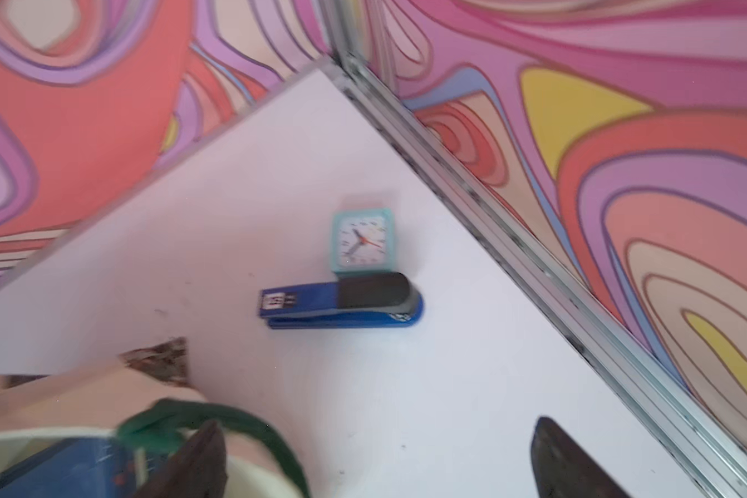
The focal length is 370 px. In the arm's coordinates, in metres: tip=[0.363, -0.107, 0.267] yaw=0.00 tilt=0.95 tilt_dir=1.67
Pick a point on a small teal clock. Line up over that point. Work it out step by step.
Small teal clock: at (363, 241)
Spot straight below the gripper: (425, 437)
Error right in the image ≈ -0.054 m
Error up in the image ≈ 0.161 m
Image right, in the arm's axes = (cos(yaw), sin(yaw)) = (cos(0.00), sin(0.00)) = (1.000, 0.000)
Image up, in the arm's axes = (-sin(yaw), cos(yaw)) = (0.000, 1.000)
Move = error right × image right + error up × image up = -0.054 × (1.000, 0.000) + 0.161 × (0.000, 1.000) = (-0.054, 0.161) m
Target = tip + move = (0.363, -0.107) + (-0.054, 0.161) = (0.309, 0.054) m
Length of the move = √((-0.054)² + 0.161²) = 0.170 m
Already lined up (within 0.02 m)? 0.170 ≥ 0.02, so no
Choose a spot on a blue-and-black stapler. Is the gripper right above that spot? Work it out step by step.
Blue-and-black stapler: at (340, 305)
Spot straight below the gripper: (425, 437)
Error right in the image ≈ -0.067 m
Error up in the image ≈ 0.093 m
Image right, in the arm's axes = (cos(yaw), sin(yaw)) = (cos(0.00), sin(0.00)) = (1.000, 0.000)
Image up, in the arm's axes = (-sin(yaw), cos(yaw)) = (0.000, 1.000)
Move = error right × image right + error up × image up = -0.067 × (1.000, 0.000) + 0.093 × (0.000, 1.000) = (-0.067, 0.093) m
Target = tip + move = (0.363, -0.107) + (-0.067, 0.093) = (0.296, -0.014) m
Length of the move = √((-0.067)² + 0.093²) = 0.115 m
Lined up (within 0.02 m)? 0.115 ≥ 0.02, so no
